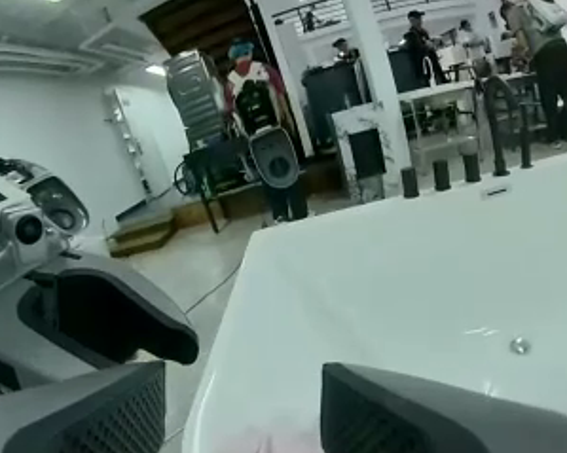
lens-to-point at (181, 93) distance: 2.98m.
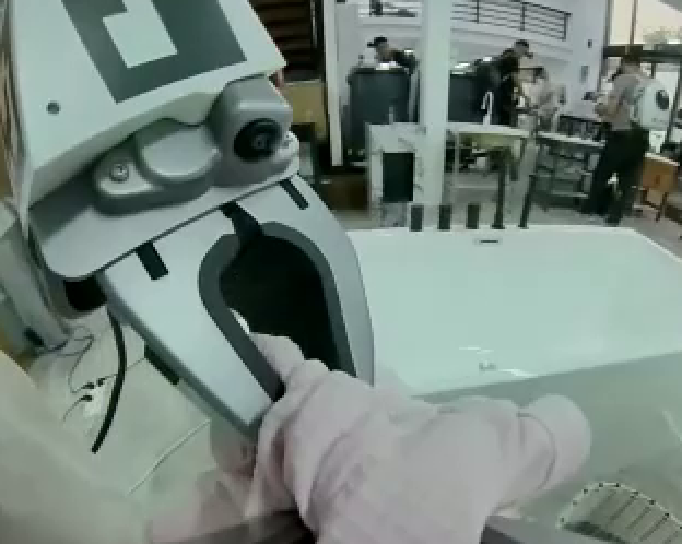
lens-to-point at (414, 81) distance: 3.24m.
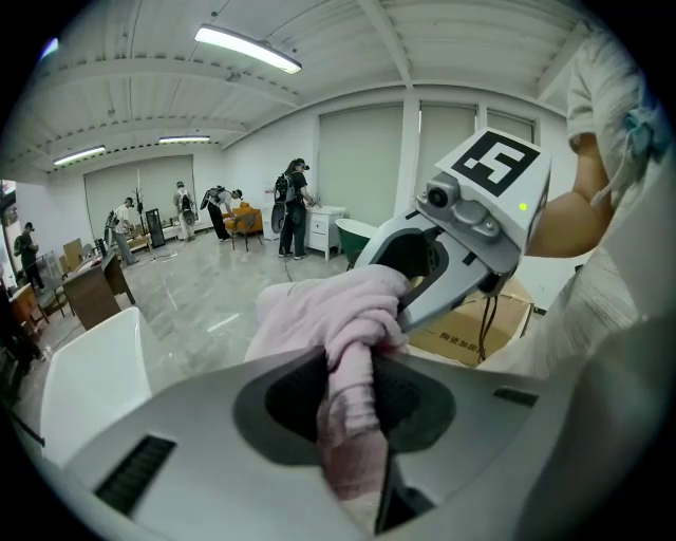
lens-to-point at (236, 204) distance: 4.22m.
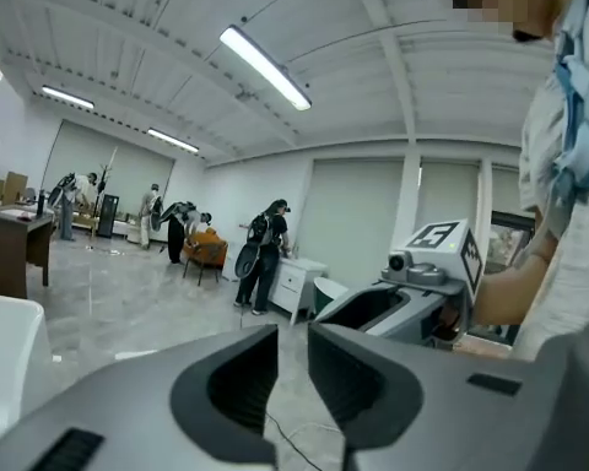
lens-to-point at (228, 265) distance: 3.54m.
